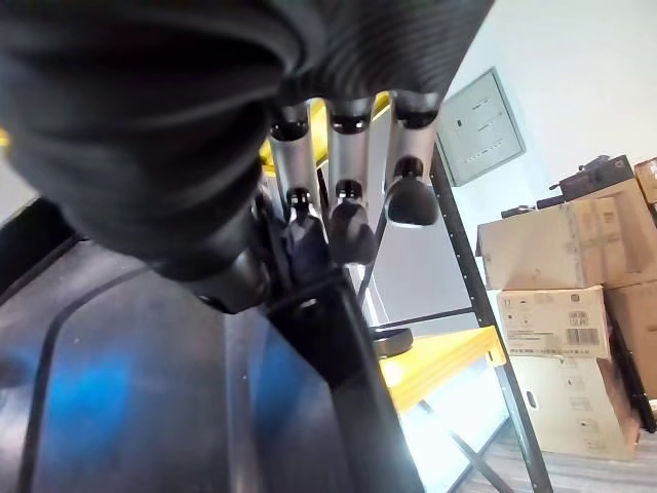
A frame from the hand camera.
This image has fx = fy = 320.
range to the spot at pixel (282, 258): 0.114 m
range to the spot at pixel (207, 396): 0.105 m
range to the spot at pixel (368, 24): 0.068 m
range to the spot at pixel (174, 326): 0.120 m
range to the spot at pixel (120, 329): 0.124 m
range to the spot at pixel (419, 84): 0.088 m
